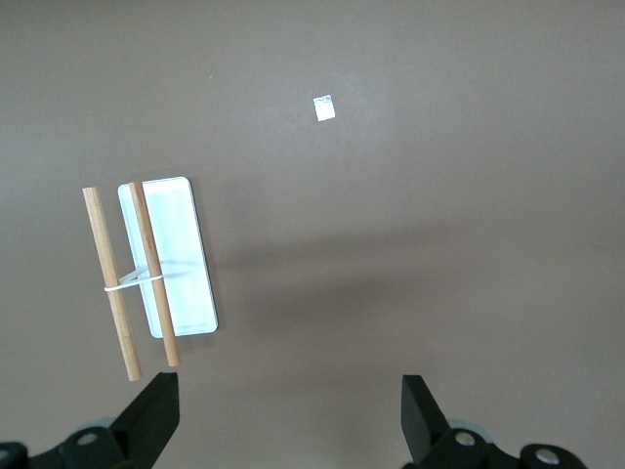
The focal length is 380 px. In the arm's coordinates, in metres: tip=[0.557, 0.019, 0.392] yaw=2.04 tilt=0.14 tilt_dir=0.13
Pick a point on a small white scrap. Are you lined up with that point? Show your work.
Small white scrap: pixel (325, 107)
Spot straight below the gripper: (321, 220)
Gap right in the picture: about 0.008 m
Gap up in the picture: about 0.158 m
Picture right, in the arm's axes = (cos(yaw), sin(yaw)) = (cos(2.04), sin(2.04)) = (-0.452, 0.892)
Picture up, in the arm's axes = (-sin(yaw), cos(yaw)) = (-0.892, -0.452)
Move = gap right * picture right + gap up * picture up = 0.008 * (-0.452, 0.892) + 0.158 * (-0.892, -0.452) = (-0.145, -0.064) m
New position = tip + move = (0.557, 0.019) + (-0.145, -0.064) = (0.412, -0.045) m
Length of the move = sqrt((-0.145)^2 + (-0.064)^2) = 0.158 m
Lined up (within 0.02 m)? 0.158 >= 0.02, so no
